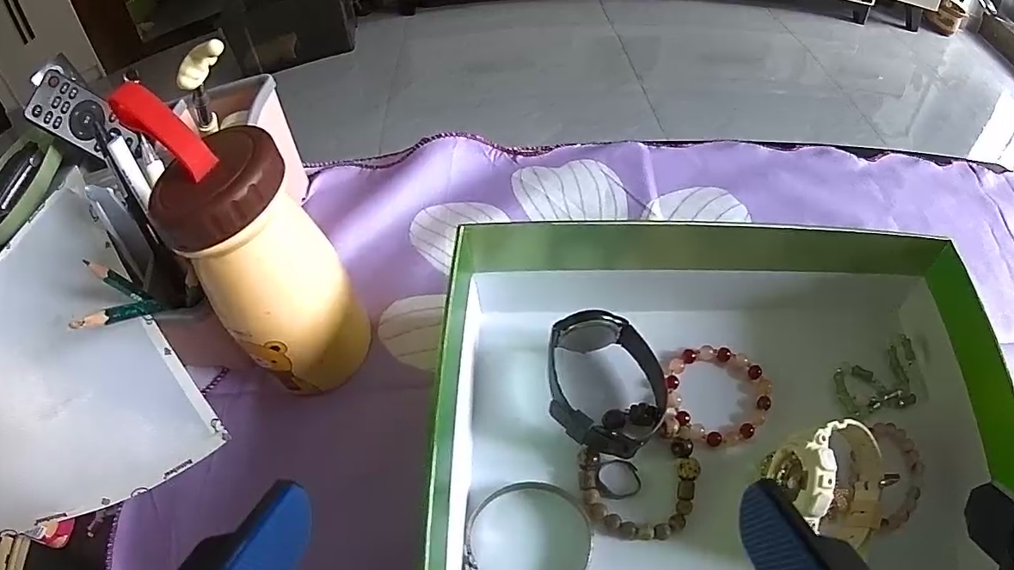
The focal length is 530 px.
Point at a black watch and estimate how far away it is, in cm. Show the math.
Position in the image: (582, 332)
Edges: (608, 312), (608, 454)
Size in the image = 454 - 312 = 142 px
Physical size ≈ 6.8 cm
Depth = focal length · physical size / size in the image = 530 · 6.8 / 142 = 25.4 cm
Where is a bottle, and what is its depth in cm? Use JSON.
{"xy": [272, 273], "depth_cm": 20.7}
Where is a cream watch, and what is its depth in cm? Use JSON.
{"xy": [802, 463], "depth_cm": 20.3}
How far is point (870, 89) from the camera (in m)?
1.204
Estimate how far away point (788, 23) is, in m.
1.388
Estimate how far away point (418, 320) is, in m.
0.300
